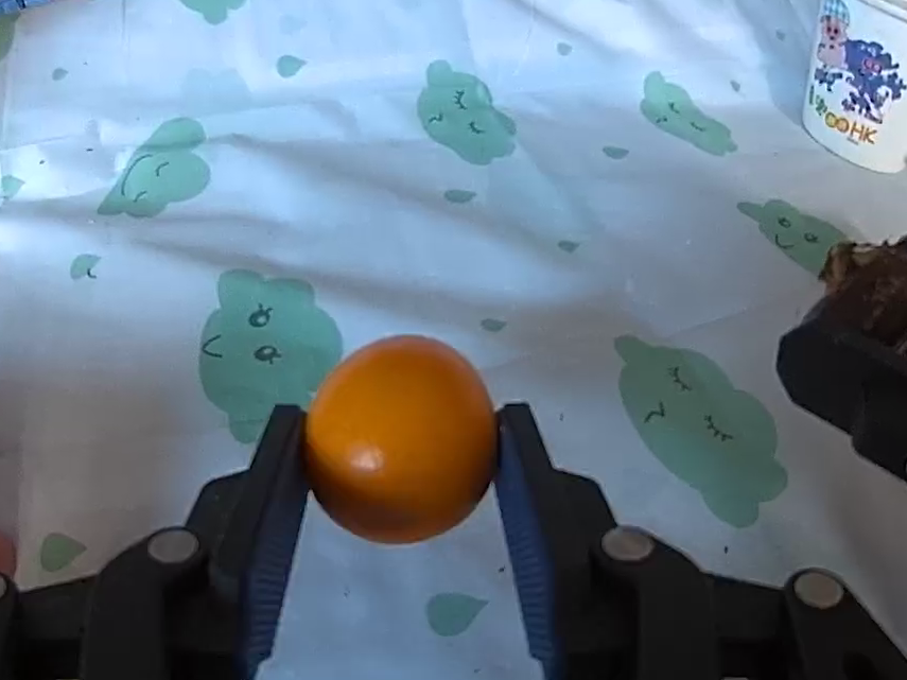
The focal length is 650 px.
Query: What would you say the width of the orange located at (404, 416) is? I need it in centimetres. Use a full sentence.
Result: From the image, the width of the orange located at (404, 416) is estimated at 3.2 cm.
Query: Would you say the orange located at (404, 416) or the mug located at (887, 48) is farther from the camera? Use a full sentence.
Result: Of the orange located at (404, 416) and the mug located at (887, 48), the one farther from the camera is the mug.
